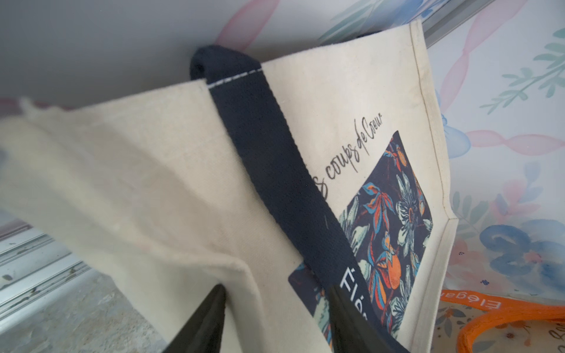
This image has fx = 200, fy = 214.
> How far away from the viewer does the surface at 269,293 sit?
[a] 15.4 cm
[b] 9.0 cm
[b]
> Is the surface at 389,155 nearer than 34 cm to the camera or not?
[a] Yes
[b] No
[a]
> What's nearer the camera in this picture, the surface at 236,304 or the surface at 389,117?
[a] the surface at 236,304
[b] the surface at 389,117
[a]
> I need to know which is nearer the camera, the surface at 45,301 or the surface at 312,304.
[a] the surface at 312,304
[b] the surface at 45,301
[a]
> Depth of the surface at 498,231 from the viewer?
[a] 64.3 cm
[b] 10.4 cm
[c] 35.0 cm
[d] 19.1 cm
[c]
